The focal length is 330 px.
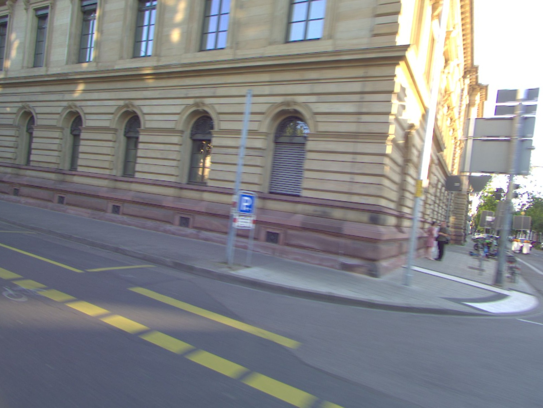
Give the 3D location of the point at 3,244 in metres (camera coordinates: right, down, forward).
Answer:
(-6.09, 0.88, 7.71)

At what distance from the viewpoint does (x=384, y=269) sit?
8.90m

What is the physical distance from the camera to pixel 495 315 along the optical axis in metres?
7.11

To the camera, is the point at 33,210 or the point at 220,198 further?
the point at 33,210

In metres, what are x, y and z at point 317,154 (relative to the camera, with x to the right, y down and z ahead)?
(1.36, -1.38, 9.79)

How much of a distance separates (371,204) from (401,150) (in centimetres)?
228

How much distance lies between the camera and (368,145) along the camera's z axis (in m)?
9.13

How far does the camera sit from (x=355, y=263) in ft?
29.2

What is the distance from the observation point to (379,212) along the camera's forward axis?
883 cm

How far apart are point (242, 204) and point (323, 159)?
3218mm

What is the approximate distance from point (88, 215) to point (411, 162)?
41.5 feet

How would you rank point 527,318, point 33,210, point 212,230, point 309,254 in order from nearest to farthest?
point 527,318, point 309,254, point 212,230, point 33,210

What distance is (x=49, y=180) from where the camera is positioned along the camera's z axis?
15.3m

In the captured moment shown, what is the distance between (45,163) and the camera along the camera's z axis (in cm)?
1551

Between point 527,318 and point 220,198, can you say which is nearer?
point 527,318

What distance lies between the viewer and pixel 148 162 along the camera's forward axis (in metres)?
12.7

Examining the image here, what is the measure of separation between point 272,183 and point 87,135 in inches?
343

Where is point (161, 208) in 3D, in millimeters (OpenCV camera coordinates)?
(-3968, 150, 12189)

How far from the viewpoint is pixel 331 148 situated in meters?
9.57

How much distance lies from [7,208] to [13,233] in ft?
19.4

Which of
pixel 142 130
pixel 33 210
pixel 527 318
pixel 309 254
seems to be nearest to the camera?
pixel 527 318

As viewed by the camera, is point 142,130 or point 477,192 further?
point 142,130

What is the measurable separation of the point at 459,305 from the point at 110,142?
43.3ft
